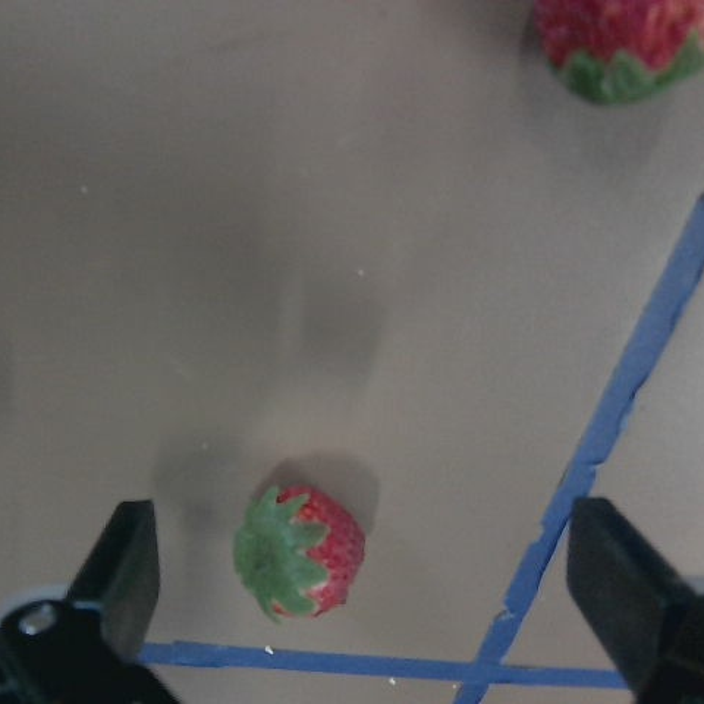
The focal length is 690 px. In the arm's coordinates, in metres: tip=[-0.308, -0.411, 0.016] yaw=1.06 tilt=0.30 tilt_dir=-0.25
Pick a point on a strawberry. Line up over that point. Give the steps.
Strawberry: pixel (297, 543)
Spot straight below the gripper: (348, 459)
Error right in the picture ~ -0.014 m
Error up in the picture ~ -0.007 m
Picture right, in the arm's axes = (cos(yaw), sin(yaw)) = (cos(1.06), sin(1.06)) = (0.489, 0.872)
Picture up, in the arm's axes = (-sin(yaw), cos(yaw)) = (-0.872, 0.489)
Move = error right * picture right + error up * picture up = -0.014 * (0.489, 0.872) + (-0.007) * (-0.872, 0.489) = (-0.001, -0.016) m
Target = tip + move = (-0.308, -0.411) + (-0.001, -0.016) = (-0.309, -0.427) m
Length of the move = sqrt((-0.001)**2 + (-0.016)**2) = 0.016 m
Lined up before moving (within 0.02 m)? 0.016 < 0.02, so yes
